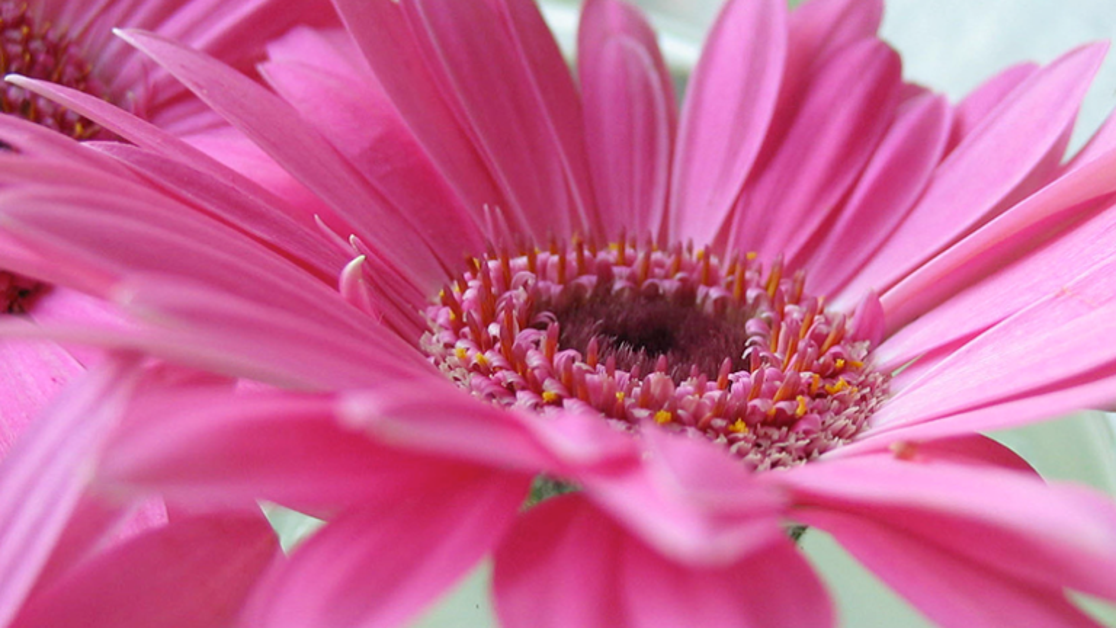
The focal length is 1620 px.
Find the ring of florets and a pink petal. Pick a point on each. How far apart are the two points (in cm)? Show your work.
Ring of florets: pixel (657, 345), depth ≈ 13.4 cm
Pink petal: pixel (295, 150), depth ≈ 11.9 cm
Offset across the image ≈ 3.1 cm
Depth offset = 13.4 − 11.9 = 1.5 cm
Total distance = √(offset across the image² + depth offset²) = √(3.1² + 1.5²) = 3.4 cm
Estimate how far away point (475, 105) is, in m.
0.14
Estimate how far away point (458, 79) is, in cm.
13.2
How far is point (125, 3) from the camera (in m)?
0.15
